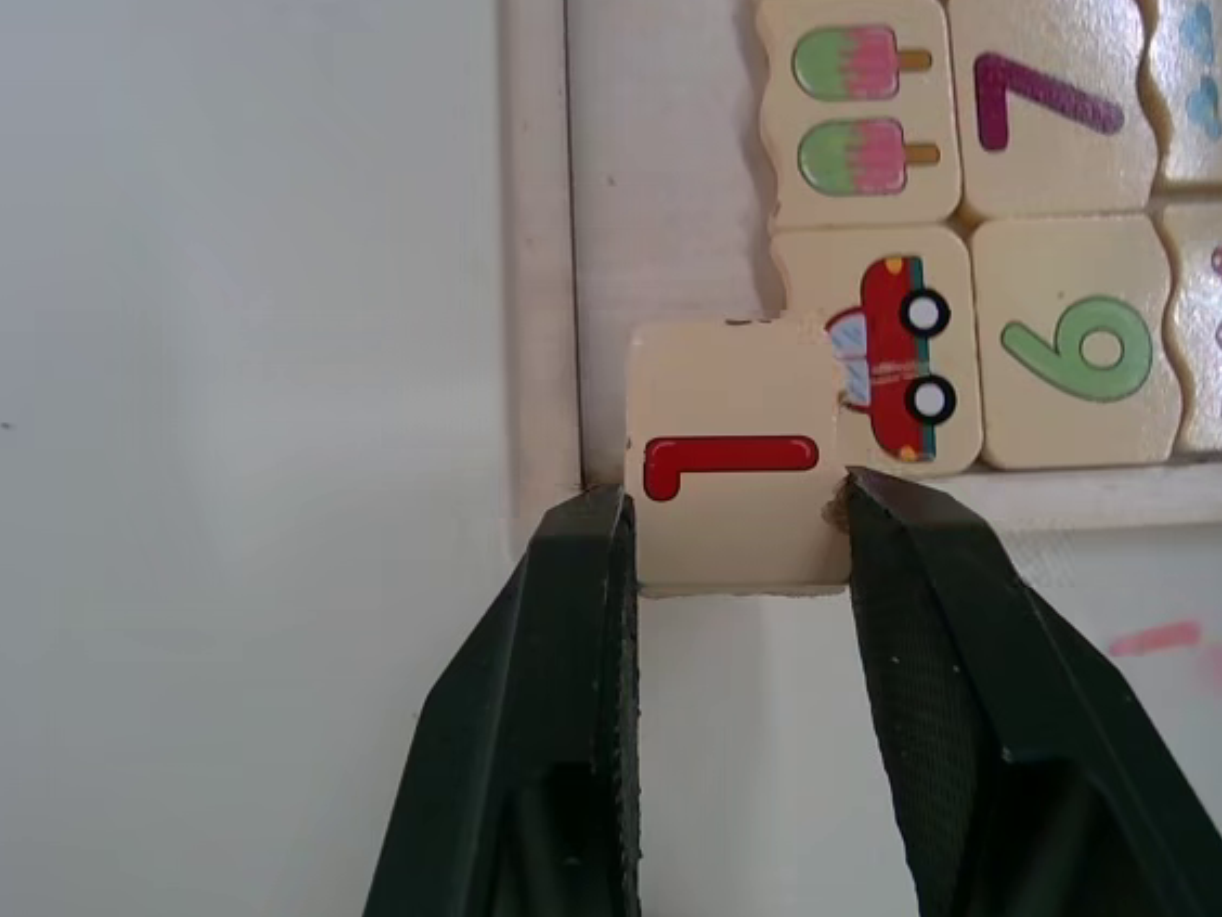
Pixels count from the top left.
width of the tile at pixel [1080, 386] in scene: 25 millimetres
